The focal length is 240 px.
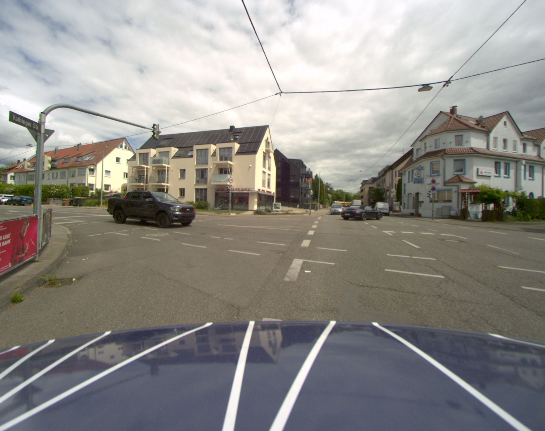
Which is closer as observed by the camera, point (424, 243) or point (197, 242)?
point (197, 242)

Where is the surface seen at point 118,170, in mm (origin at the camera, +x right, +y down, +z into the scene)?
(-31600, -9052, 45852)

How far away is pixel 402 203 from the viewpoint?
160 ft

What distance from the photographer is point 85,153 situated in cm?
4579

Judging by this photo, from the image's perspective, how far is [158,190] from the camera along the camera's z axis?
34.5 metres

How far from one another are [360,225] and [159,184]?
28.5 metres

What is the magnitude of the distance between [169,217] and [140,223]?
3762 mm

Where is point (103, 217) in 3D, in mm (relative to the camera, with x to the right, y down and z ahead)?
(-12196, 172, 16248)

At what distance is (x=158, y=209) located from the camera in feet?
36.3

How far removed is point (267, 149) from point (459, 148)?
74.3 feet

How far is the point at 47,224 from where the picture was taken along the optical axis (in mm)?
11790

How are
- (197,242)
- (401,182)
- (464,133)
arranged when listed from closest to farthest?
(197,242) < (464,133) < (401,182)

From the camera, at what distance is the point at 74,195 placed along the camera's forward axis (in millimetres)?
34119

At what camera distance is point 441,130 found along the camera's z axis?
2993 centimetres

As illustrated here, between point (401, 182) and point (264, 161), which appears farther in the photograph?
point (401, 182)

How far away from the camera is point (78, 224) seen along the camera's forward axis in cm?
1224

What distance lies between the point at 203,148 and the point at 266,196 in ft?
37.3

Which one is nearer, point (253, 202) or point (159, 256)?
point (159, 256)

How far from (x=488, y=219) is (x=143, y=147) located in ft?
152

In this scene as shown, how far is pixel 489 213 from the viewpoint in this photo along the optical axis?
25674 mm

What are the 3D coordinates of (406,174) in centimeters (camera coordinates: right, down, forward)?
(2111, -666, 3994)

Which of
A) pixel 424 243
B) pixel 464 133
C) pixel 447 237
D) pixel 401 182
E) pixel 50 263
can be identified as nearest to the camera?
pixel 50 263

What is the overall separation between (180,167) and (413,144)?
33.6m
